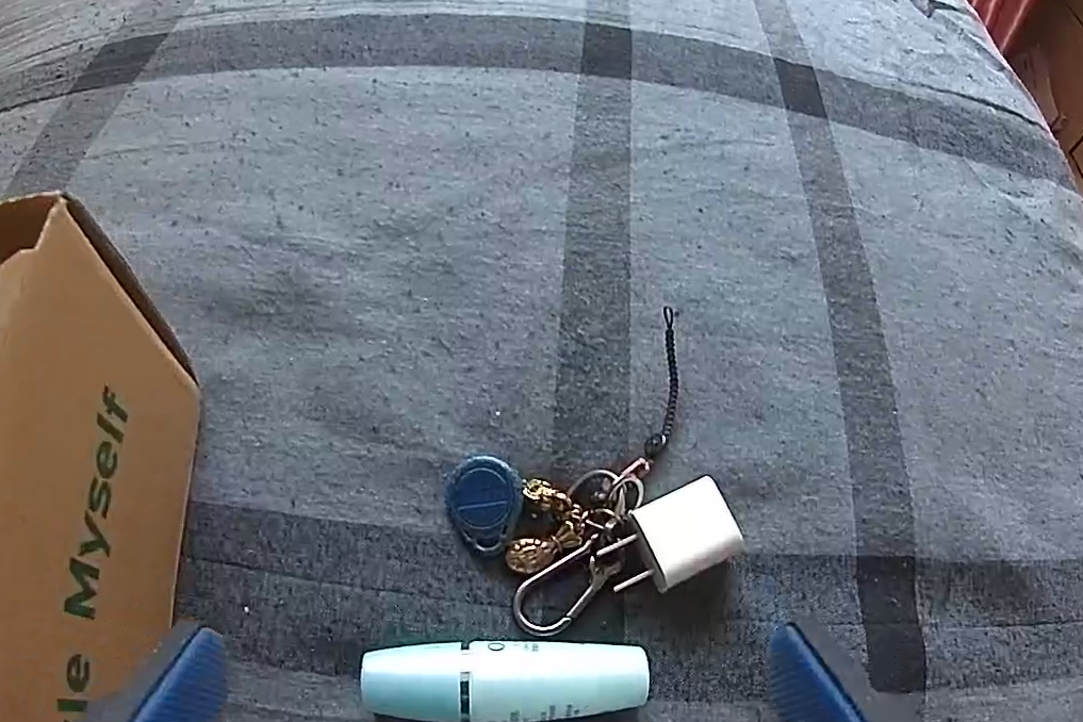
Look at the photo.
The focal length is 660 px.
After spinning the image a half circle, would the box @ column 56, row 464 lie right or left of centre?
Right.
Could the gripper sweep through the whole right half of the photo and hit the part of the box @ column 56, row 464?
No.
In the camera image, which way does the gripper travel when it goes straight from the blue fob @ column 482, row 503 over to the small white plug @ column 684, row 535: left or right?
Right.
